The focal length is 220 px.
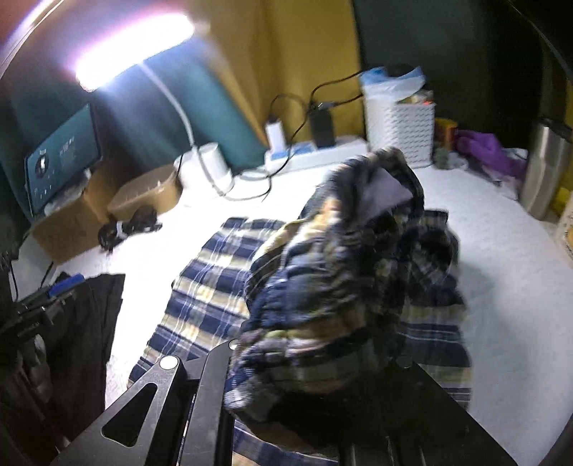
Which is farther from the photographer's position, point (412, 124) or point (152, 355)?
point (412, 124)

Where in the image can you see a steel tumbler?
(544, 169)

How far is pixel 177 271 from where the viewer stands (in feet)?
0.875

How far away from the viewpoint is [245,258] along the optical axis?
9.08 inches

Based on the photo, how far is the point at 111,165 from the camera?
1.180 ft

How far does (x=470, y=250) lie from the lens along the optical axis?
19.0cm

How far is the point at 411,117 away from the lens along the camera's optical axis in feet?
0.821

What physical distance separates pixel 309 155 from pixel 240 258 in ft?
0.770

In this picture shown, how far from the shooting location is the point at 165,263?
0.925ft

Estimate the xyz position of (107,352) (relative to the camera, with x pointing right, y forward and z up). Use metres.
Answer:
(-0.222, 0.189, -0.135)

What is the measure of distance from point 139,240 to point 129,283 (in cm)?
9.7

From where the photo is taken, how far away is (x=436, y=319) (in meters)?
0.142

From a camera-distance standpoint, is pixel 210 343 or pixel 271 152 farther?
pixel 271 152

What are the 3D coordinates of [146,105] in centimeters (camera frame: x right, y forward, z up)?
(-25.2, 28.7, 25.8)

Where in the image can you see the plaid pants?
[337,272]

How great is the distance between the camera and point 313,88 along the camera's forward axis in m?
0.305

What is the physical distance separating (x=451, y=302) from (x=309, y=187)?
0.255 m

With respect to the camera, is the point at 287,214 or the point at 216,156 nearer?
the point at 287,214
